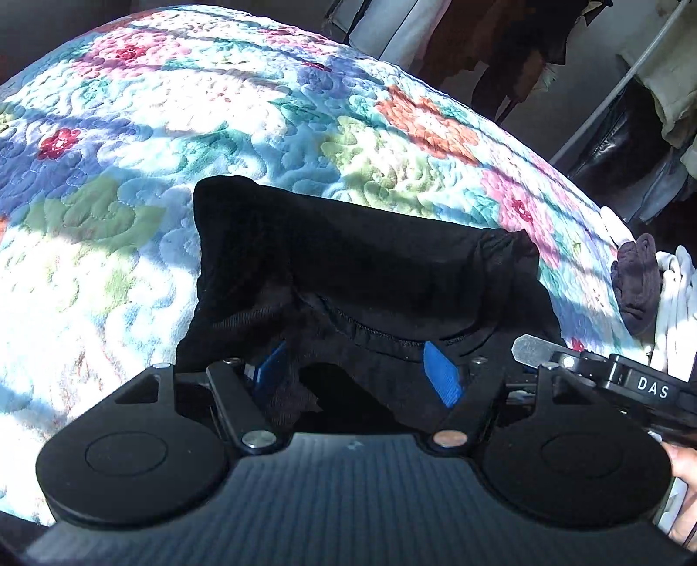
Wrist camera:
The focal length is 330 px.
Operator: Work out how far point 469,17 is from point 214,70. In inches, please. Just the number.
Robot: 27.0
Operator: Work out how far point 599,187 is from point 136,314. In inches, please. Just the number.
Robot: 49.8
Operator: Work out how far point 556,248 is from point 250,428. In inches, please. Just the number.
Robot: 18.2
